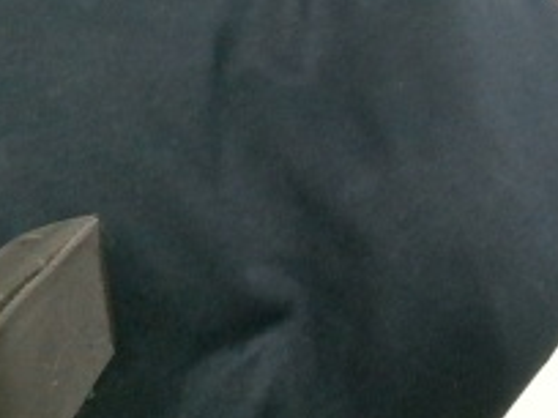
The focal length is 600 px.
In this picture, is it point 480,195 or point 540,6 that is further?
point 540,6

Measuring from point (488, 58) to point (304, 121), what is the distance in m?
0.048

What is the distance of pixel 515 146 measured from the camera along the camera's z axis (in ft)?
0.426

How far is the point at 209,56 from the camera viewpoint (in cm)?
12.8

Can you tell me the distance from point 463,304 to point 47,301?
80 mm

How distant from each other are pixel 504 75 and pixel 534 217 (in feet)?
0.120

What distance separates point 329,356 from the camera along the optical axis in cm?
12.0

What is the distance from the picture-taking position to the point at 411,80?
0.442 ft

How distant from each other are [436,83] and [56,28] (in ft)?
0.268

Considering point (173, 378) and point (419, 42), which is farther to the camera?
point (419, 42)

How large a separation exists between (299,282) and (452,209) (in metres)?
0.035

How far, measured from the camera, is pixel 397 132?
129mm

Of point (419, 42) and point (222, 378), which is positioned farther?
point (419, 42)

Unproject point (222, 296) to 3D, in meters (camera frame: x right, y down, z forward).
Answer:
(-0.011, 0.017, 0.118)

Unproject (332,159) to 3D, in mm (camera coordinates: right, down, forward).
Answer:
(12, -11, 127)

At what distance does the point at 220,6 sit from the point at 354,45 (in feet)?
0.107

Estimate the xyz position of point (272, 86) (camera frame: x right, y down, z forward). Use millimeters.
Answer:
(-1, -28, 133)

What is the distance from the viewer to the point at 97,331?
0.082m

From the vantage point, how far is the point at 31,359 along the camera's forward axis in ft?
0.214

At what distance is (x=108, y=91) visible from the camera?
0.392ft

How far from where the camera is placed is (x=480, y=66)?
13.7 cm
